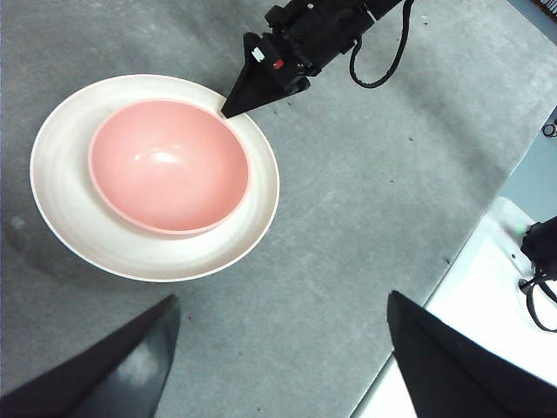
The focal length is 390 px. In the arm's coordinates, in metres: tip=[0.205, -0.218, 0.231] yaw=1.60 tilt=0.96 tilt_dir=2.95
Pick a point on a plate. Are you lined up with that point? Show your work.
Plate: at (251, 210)
Where the gripper would land if lowered vertically: (203, 395)
Offset right in the image ≈ 0.023 m
Offset up in the image ≈ 0.147 m
Image right, in the arm's axes = (cos(yaw), sin(yaw)) = (cos(1.60), sin(1.60)) = (-0.029, 1.000)
Image up, in the arm's axes = (-sin(yaw), cos(yaw)) = (-1.000, -0.029)
Move = offset right · image right + offset up · image up = 0.023 · (-0.029, 1.000) + 0.147 · (-1.000, -0.029) = (-0.148, 0.019) m
Target = tip + move = (0.205, -0.218) + (-0.148, 0.019) = (0.057, -0.199) m
Length of the move = √((-0.148)² + 0.019²) = 0.149 m
Lined up (within 0.02 m)? 0.149 ≥ 0.02, so no
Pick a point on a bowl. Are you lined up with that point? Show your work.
Bowl: at (164, 165)
Where the gripper would land if lowered vertically: (203, 395)
Offset right in the image ≈ -0.057 m
Offset up in the image ≈ 0.188 m
Image right, in the arm's axes = (cos(yaw), sin(yaw)) = (cos(1.60), sin(1.60)) = (-0.029, 1.000)
Image up, in the arm's axes = (-sin(yaw), cos(yaw)) = (-1.000, -0.029)
Move = offset right · image right + offset up · image up = -0.057 · (-0.029, 1.000) + 0.188 · (-1.000, -0.029) = (-0.186, -0.062) m
Target = tip + move = (0.205, -0.218) + (-0.186, -0.062) = (0.019, -0.280) m
Length of the move = √((-0.186)² + (-0.062)²) = 0.196 m
Lined up (within 0.02 m)? 0.196 ≥ 0.02, so no
